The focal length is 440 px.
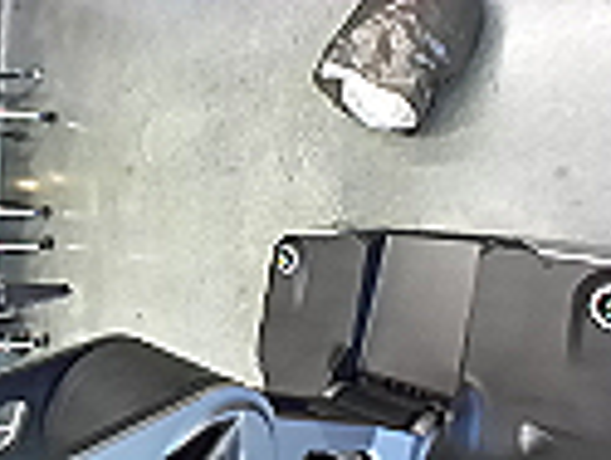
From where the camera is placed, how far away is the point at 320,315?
2.601ft

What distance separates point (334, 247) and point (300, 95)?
1.951ft

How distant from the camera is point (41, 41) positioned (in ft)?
8.258

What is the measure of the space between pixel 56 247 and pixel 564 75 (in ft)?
7.589

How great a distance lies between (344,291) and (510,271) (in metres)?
0.281

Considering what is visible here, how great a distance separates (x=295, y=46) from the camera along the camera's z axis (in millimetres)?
1247

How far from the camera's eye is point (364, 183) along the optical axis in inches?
42.35

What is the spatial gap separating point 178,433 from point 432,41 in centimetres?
78.1

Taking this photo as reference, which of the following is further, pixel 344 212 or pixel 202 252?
pixel 202 252

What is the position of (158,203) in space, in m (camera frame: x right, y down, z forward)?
(-0.549, -0.101, 1.677)

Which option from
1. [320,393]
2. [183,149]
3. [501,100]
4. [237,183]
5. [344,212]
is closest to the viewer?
[320,393]

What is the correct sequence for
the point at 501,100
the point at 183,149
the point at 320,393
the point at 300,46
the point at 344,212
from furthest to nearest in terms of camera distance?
1. the point at 183,149
2. the point at 300,46
3. the point at 344,212
4. the point at 501,100
5. the point at 320,393

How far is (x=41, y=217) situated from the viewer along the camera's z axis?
241.5cm

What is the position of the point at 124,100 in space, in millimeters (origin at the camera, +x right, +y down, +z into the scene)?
(-756, -545, 1876)

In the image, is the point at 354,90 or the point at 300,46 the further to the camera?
the point at 300,46

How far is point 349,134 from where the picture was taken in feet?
3.645

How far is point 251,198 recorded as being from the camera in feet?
4.399

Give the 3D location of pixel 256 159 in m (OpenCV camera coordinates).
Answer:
(-0.146, -0.214, 1.335)

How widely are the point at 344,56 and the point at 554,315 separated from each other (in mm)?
609

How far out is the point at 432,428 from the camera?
1.887ft

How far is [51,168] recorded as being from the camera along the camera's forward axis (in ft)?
7.729

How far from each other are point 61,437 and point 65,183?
2.181m
